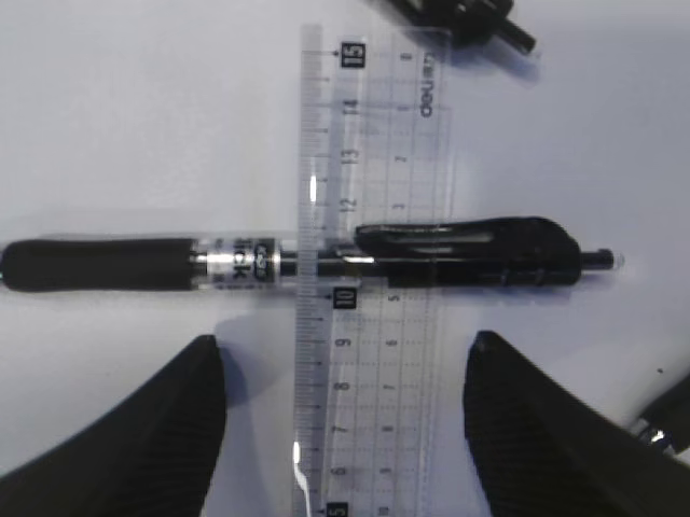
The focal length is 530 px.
Subtracting the depth of point [196, 395] from that of point [546, 308] gives 2.9 centimetres.
Relative to the camera, the pen @ [292, 262] sits at a depth of 11.9 centimetres.
The distance from the camera to point [77, 220] is 12.2 centimetres.
The range from the camera to point [139, 208] is 12.2 centimetres.
Of point [180, 443] and point [249, 470], the shallower in depth is point [180, 443].
